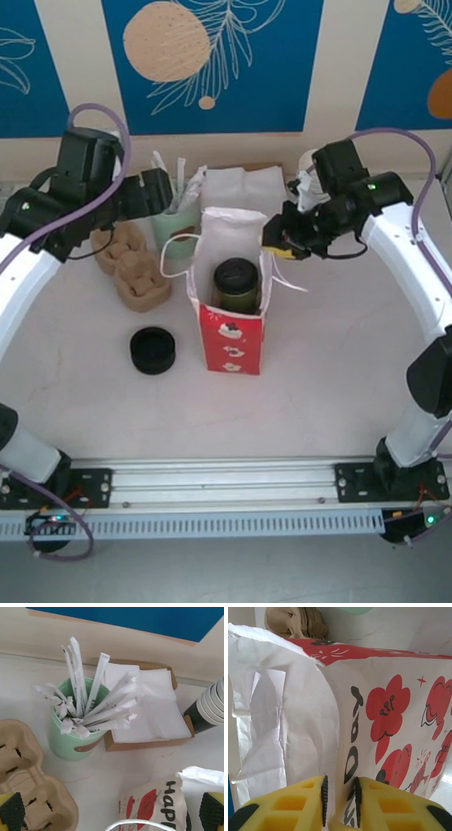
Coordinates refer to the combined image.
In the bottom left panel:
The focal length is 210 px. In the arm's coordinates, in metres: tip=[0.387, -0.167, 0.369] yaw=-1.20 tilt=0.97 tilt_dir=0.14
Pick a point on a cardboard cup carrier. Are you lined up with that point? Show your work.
Cardboard cup carrier: pixel (15, 778)
Where the gripper would land, going straight down: (55, 826)
Offset right in the image ≈ -0.069 m
Offset up in the image ≈ 0.063 m
Image right, in the arm's axes = (cos(yaw), sin(yaw)) = (cos(-1.20), sin(-1.20)) = (0.362, -0.932)
Image up, in the arm's axes = (-sin(yaw), cos(yaw)) = (0.932, 0.362)
Move = offset right × image right + offset up × image up = -0.069 × (0.362, -0.932) + 0.063 × (0.932, 0.362) = (0.034, 0.087) m
Target = tip + move = (0.387, -0.167) + (0.034, 0.087) = (0.421, -0.080) m
Distance to move = √(0.034² + 0.087²) = 0.093 m
Lined up (within 0.02 m)? 0.093 ≥ 0.02, so no
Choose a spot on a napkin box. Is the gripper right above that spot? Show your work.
Napkin box: pixel (147, 713)
Where the gripper would land, going straight down: (55, 826)
Offset right in the image ≈ 0.189 m
Offset up in the image ≈ 0.240 m
Image right, in the arm's axes = (cos(yaw), sin(yaw)) = (cos(-1.20), sin(-1.20)) = (0.362, -0.932)
Image up, in the arm's axes = (-sin(yaw), cos(yaw)) = (0.932, 0.362)
Move = offset right × image right + offset up × image up = 0.189 × (0.362, -0.932) + 0.240 × (0.932, 0.362) = (0.292, -0.089) m
Target = tip + move = (0.387, -0.167) + (0.292, -0.089) = (0.679, -0.256) m
Distance to move = √(0.292² + (-0.089)²) = 0.305 m
Lined up (within 0.02 m)? 0.305 ≥ 0.02, so no
